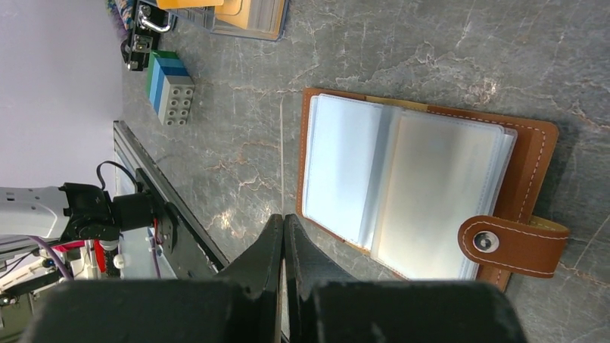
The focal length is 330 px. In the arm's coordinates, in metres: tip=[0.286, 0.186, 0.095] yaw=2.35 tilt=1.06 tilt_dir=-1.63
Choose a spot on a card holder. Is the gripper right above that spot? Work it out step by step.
Card holder: pixel (526, 232)
Going straight down, the gripper lands at: (383, 196)
Gap right in the image ≈ 0.078 m
Gap up in the image ≈ 0.001 m
Image right, in the arm's axes = (cos(yaw), sin(yaw)) = (cos(2.35), sin(2.35)) = (-0.703, 0.711)
Image up, in the arm's axes = (-sin(yaw), cos(yaw)) = (-0.711, -0.703)
Move = gap right × image right + gap up × image up = 0.078 × (-0.703, 0.711) + 0.001 × (-0.711, -0.703) = (-0.056, 0.055) m
Goal = tip + move = (0.286, 0.186) + (-0.056, 0.055) = (0.230, 0.241) m
Length of the move = √((-0.056)² + 0.055²) = 0.078 m
Lined up (within 0.02 m)? 0.078 ≥ 0.02, so no
